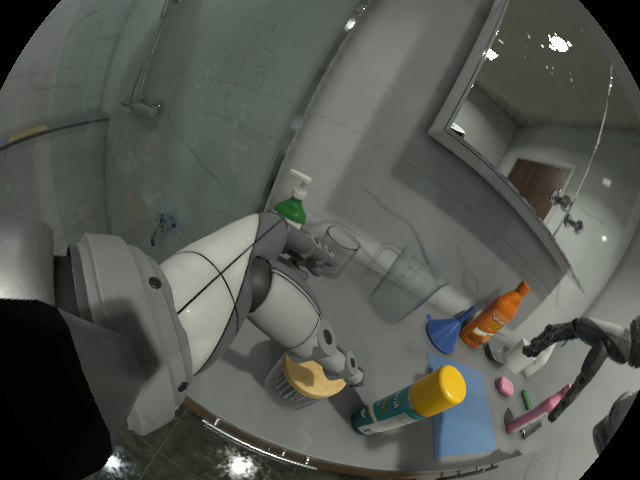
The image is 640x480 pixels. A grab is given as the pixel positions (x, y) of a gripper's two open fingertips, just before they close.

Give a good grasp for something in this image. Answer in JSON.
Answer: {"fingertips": [[420, 369], [442, 420]]}

